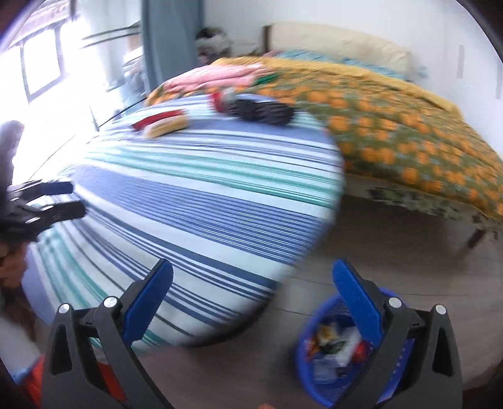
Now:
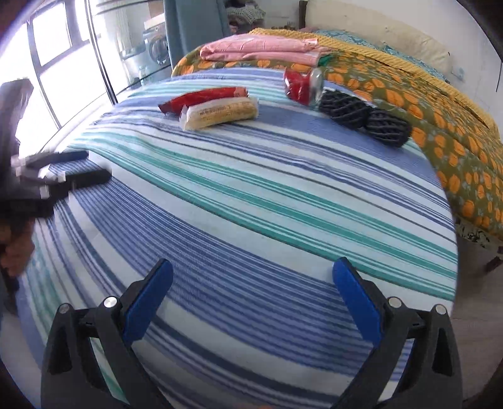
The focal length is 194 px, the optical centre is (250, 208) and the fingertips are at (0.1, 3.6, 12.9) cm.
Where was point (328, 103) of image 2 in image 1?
[230, 108]
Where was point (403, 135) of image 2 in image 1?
[285, 115]
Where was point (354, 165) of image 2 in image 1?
[242, 140]
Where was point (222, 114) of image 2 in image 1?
[168, 127]
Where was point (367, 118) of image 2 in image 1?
[255, 110]
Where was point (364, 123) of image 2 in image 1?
[255, 114]
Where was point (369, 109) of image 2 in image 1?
[256, 104]
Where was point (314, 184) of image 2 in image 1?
[209, 152]
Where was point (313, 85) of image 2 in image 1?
[228, 99]
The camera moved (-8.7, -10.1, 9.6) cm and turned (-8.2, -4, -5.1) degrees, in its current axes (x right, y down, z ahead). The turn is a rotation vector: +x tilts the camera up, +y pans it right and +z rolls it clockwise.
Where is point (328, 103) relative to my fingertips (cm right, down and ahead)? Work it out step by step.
In image 1: (230, 108)
Lens distortion: too large to triangulate
Depth by eye ≈ 19.9 cm
Right of the camera ≈ 9.5 cm
Down from the camera ≈ -13.0 cm
Offset = (right, down, depth) − fingertips = (9.5, -13.0, 19.9) − (0.1, 3.6, 12.9) = (9.4, -16.6, 7.0) cm
Between the fingers? no
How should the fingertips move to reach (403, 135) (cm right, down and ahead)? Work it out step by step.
In image 1: (285, 115)
Lens distortion: too large to triangulate
Depth by eye ≈ 15.8 cm
Right of the camera ≈ 17.4 cm
Down from the camera ≈ -8.3 cm
Offset = (right, down, depth) − fingertips = (17.4, -8.3, 15.8) − (0.1, 3.6, 12.9) = (17.3, -11.9, 2.9) cm
Between the fingers? no
